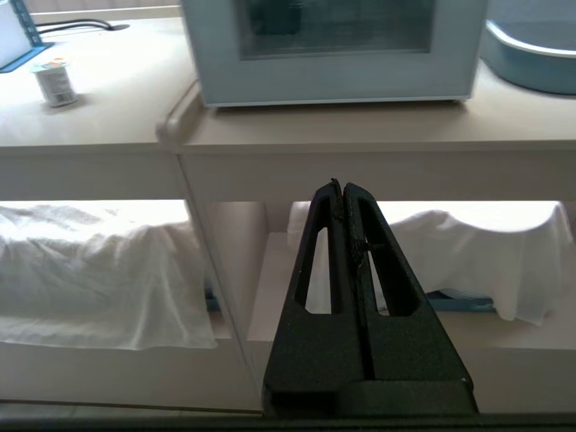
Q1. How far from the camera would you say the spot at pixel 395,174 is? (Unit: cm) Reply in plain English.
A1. 52.1 cm or so.

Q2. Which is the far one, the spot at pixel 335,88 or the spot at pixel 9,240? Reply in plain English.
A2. I think the spot at pixel 9,240.

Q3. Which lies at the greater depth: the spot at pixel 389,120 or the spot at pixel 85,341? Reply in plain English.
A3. The spot at pixel 85,341 is farther.

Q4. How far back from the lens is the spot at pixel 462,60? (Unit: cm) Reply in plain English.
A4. 49.5 cm or so.

